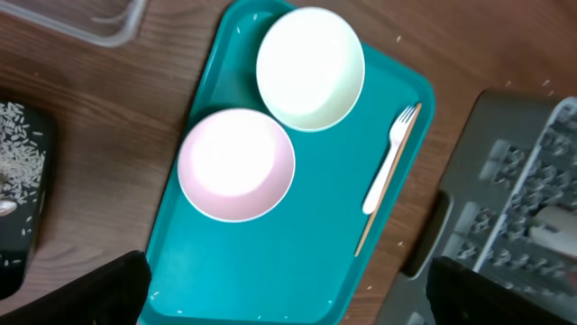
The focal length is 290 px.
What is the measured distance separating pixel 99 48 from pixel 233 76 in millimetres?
127

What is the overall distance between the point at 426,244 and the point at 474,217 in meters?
0.088

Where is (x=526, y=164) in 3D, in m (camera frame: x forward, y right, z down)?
(0.371, 0.304, 0.001)

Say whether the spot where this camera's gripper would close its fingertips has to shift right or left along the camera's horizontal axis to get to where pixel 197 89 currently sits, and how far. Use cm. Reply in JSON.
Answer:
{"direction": "left", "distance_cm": 9.4}

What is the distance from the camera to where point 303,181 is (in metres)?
0.384

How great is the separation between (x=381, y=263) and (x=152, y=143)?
385 mm

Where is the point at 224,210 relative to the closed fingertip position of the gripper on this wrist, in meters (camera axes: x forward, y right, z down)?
(0.228, -0.071, 0.018)

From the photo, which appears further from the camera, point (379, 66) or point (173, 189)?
point (379, 66)

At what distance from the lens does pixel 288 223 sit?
39.4cm

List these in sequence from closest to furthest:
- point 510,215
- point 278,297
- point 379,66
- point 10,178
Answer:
point 10,178
point 379,66
point 278,297
point 510,215

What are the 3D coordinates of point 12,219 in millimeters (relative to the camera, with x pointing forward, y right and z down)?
(285, -273, 55)

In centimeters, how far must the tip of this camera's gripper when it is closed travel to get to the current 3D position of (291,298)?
37.5

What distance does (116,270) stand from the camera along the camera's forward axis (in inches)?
3.06

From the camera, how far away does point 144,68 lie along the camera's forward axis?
11.42 inches

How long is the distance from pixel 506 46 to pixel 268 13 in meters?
0.374

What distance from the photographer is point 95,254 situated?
0.322 metres

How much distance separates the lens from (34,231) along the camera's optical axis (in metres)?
0.294

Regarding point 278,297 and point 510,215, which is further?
point 510,215

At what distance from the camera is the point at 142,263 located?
3.66 inches

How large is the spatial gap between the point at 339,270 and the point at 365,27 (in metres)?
0.343

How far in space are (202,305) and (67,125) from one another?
26.6 cm

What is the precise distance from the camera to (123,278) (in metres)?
0.080

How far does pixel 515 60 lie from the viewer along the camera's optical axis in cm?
45.3

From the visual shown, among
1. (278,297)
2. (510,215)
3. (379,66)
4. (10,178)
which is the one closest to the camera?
(10,178)

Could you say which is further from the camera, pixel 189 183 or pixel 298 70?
pixel 298 70

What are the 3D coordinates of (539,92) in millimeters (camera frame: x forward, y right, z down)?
(493, 425, -121)

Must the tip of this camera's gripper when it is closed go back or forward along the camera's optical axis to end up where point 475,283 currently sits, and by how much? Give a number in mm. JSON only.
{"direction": "back", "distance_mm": 22}
